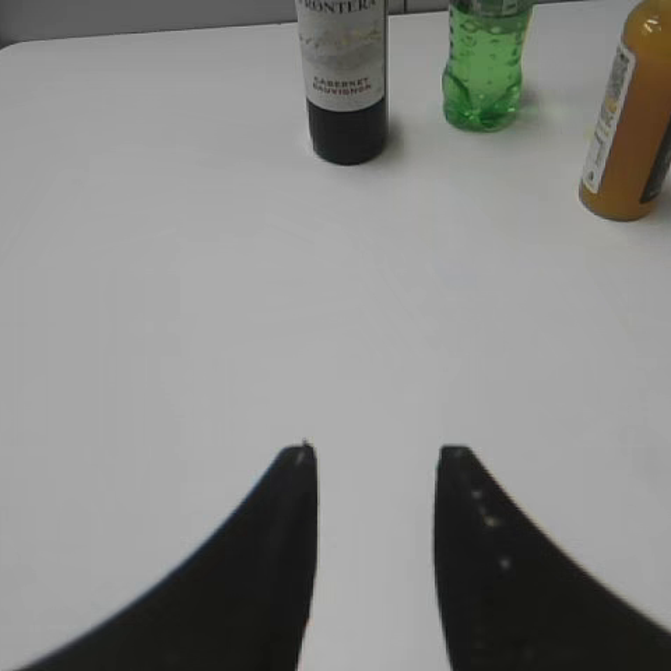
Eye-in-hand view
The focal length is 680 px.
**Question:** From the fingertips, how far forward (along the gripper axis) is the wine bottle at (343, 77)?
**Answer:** 41.6cm

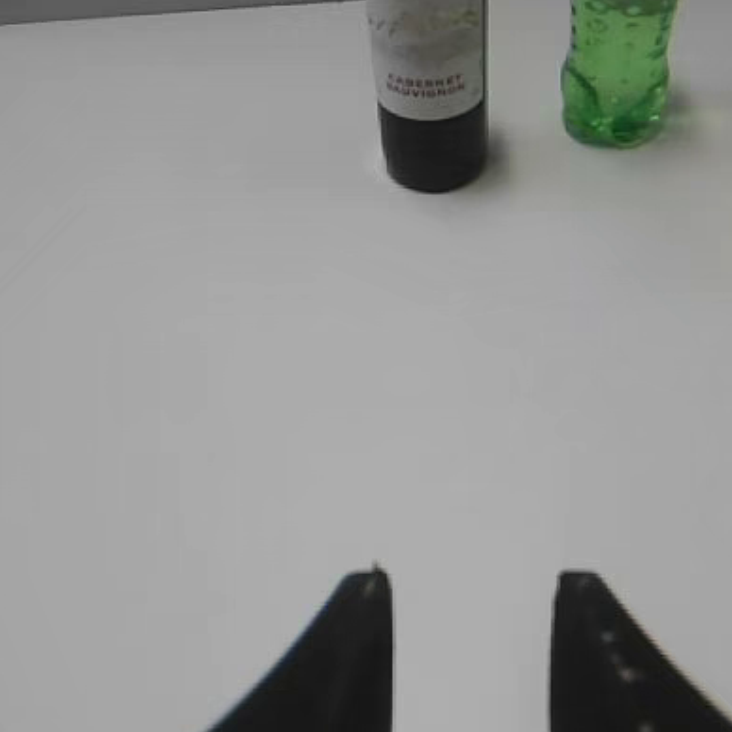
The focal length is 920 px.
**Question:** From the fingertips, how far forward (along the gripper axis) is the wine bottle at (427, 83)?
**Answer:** 41.9cm

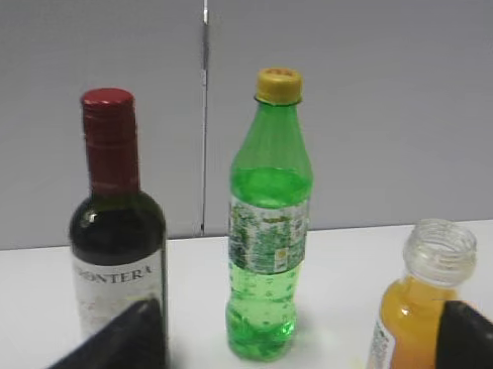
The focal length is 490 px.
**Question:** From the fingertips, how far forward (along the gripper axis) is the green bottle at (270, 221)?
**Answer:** 23.2cm

